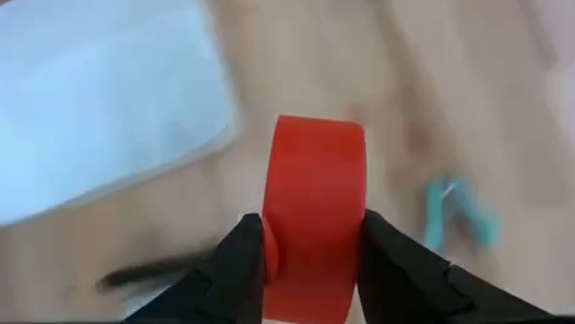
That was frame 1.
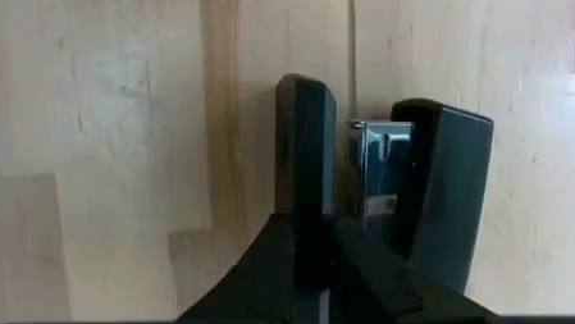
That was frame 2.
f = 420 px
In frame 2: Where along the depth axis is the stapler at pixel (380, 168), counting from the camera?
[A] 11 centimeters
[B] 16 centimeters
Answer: [A] 11 centimeters
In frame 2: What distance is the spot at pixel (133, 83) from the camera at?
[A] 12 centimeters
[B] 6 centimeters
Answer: [A] 12 centimeters
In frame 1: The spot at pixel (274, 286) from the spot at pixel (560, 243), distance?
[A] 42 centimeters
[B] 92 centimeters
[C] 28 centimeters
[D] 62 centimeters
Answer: [C] 28 centimeters
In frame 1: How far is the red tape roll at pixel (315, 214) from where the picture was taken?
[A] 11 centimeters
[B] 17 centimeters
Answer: [A] 11 centimeters
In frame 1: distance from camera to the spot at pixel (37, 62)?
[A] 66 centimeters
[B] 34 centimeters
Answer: [B] 34 centimeters
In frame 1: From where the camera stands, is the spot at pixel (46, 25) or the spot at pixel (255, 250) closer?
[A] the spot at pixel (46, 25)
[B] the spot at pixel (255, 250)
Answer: [B] the spot at pixel (255, 250)
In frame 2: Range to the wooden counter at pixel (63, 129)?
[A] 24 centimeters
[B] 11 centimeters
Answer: [B] 11 centimeters
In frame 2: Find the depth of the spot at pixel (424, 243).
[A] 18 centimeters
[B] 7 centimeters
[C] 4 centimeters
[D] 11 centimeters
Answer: [D] 11 centimeters
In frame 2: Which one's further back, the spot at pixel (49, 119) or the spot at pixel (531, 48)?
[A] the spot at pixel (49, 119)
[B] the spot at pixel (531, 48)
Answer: [B] the spot at pixel (531, 48)
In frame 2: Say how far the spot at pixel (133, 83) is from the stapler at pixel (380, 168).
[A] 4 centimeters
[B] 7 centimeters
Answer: [B] 7 centimeters
